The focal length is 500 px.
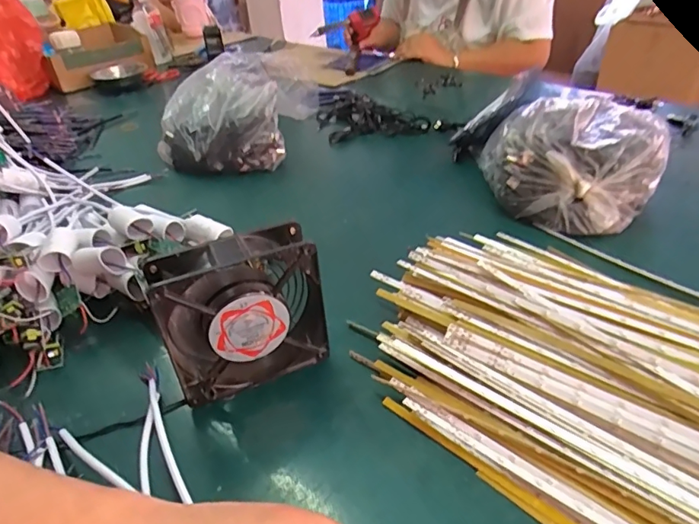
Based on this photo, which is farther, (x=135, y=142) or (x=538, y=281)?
(x=135, y=142)

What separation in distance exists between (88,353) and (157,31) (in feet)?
3.861

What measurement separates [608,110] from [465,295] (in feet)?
1.128

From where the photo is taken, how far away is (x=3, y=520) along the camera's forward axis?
0.676 ft

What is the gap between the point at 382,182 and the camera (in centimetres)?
74.4

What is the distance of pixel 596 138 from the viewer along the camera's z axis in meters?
0.543

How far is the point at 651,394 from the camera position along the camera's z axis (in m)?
0.325

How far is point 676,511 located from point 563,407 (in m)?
0.081

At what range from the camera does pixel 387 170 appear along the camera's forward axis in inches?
30.12

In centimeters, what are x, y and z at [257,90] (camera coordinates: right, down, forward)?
(-13.6, -25.5, 74.3)

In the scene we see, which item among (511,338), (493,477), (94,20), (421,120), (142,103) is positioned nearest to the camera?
(493,477)

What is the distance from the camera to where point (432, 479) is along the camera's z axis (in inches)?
12.99

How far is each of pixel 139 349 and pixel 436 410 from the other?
27.3 cm

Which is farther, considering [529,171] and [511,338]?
[529,171]

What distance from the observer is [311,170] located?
77.1 cm

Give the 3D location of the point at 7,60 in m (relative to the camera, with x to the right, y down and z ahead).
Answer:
(-0.806, -0.474, 1.179)

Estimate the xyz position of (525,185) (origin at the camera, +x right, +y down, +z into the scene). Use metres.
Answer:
(0.198, -0.086, 0.564)

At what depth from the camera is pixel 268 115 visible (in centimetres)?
73.3

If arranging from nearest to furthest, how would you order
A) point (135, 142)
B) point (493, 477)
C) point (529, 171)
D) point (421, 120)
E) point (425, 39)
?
point (493, 477)
point (529, 171)
point (421, 120)
point (135, 142)
point (425, 39)

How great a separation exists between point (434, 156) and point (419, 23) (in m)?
0.714

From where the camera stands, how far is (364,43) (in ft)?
4.311

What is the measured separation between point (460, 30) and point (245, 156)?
31.30 inches
